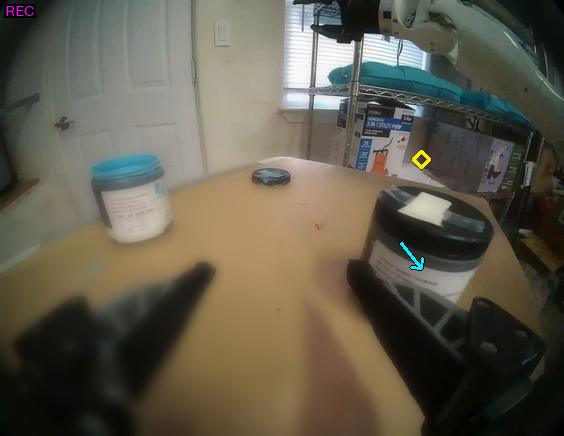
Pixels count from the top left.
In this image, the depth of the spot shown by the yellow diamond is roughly 51 inches.
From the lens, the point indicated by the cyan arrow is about 4 inches away.
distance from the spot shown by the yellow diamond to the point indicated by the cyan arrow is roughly 59 inches
